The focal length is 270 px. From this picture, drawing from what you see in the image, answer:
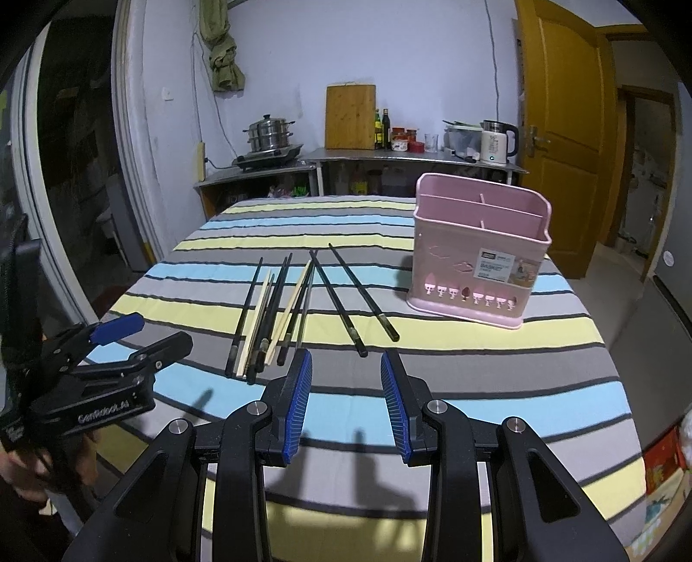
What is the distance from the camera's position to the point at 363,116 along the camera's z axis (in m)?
1.370

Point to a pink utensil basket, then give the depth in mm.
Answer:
[476,251], 237 mm

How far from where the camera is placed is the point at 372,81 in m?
1.274

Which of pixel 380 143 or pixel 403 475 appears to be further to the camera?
pixel 380 143

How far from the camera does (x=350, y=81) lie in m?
1.293

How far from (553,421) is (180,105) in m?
1.790

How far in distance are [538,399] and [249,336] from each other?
308 millimetres

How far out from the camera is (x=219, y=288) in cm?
36.9

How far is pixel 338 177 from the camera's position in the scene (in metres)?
1.528

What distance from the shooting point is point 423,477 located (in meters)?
0.152

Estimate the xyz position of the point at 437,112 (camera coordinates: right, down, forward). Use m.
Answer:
(0.592, -1.113, 1.324)

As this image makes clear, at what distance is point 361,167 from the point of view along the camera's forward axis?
1.508 meters

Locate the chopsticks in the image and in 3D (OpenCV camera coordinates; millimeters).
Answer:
(270, 314), at (-89, 30, 313)

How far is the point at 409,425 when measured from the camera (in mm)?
71

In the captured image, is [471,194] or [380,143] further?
[380,143]

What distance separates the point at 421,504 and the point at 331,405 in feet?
0.368

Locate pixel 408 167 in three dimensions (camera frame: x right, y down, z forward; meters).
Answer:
(0.399, -0.753, 1.484)

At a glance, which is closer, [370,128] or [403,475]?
[403,475]

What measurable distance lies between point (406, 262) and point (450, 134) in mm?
1386

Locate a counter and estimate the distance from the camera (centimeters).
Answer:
[389, 156], 120.8 centimeters
